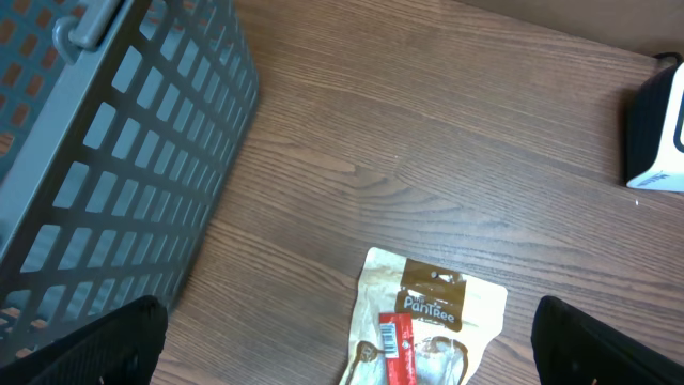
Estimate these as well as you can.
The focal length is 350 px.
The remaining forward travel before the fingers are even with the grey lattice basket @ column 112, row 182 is 12.6 cm.
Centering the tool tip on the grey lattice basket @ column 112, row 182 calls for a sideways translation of 14.4 cm left.
